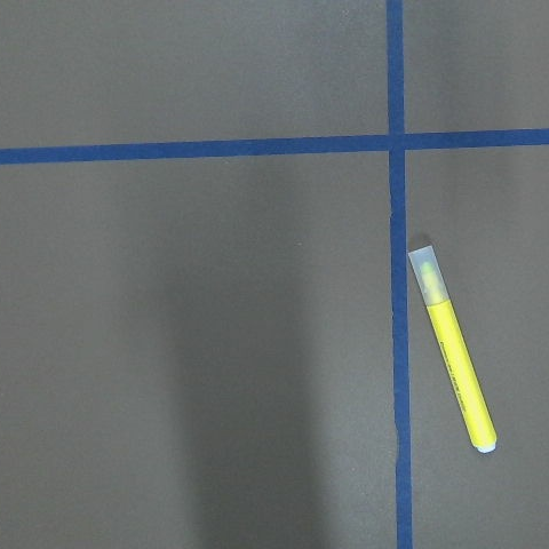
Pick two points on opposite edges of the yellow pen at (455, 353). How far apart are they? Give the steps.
Physical span ~ 13.6 cm
Endpoints: (420, 248), (488, 451)
Span in pixels = sqrt((488 - 420)**2 + (451 - 248)**2) = 214 px
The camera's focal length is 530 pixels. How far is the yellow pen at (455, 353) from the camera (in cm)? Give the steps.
Distance from the camera = focal length * physical span / span in pixels = 530 * 13.6 / 214 = 33.7 cm
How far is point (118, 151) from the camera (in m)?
0.343
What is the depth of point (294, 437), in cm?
35.0
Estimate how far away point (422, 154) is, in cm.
33.5
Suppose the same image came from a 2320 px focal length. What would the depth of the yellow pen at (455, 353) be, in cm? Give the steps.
Distance from the camera = focal length * physical span / span in pixels = 2320 * 13.6 / 214 = 147.4 cm
